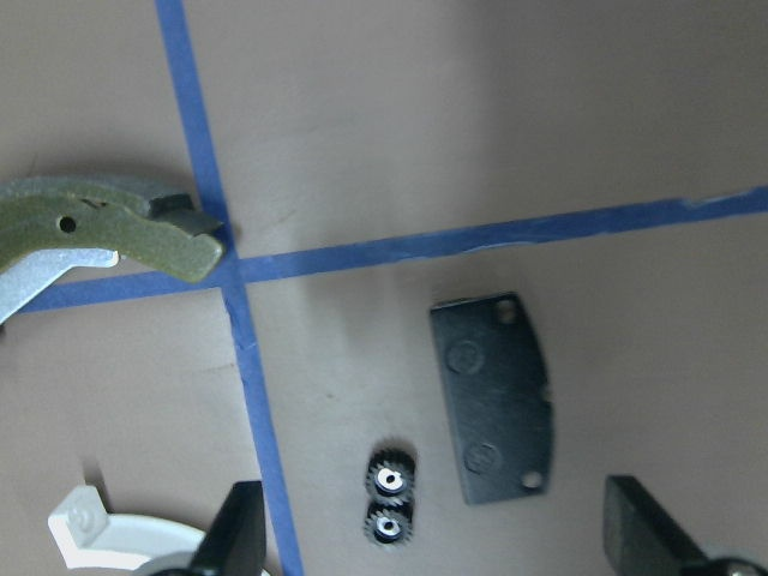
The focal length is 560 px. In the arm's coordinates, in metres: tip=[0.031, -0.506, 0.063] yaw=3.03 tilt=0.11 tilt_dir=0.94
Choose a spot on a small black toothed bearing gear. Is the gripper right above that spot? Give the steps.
Small black toothed bearing gear: at (390, 477)
Where the gripper would land: (427, 392)
Gap right in the image ~ -0.016 m
Gap up in the image ~ -0.037 m
Image right, in the arm's axes = (cos(yaw), sin(yaw)) = (cos(3.03), sin(3.03)) = (-0.994, 0.111)
Image up, in the arm's axes = (-sin(yaw), cos(yaw)) = (-0.111, -0.994)
Move = gap right * image right + gap up * image up = -0.016 * (-0.994, 0.111) + (-0.037) * (-0.111, -0.994) = (0.020, 0.035) m
Goal = tip + move = (0.031, -0.506) + (0.020, 0.035) = (0.051, -0.471) m
Length of the move = sqrt(0.020**2 + 0.035**2) = 0.040 m
Lined up (within 0.02 m)? 0.040 >= 0.02, so no
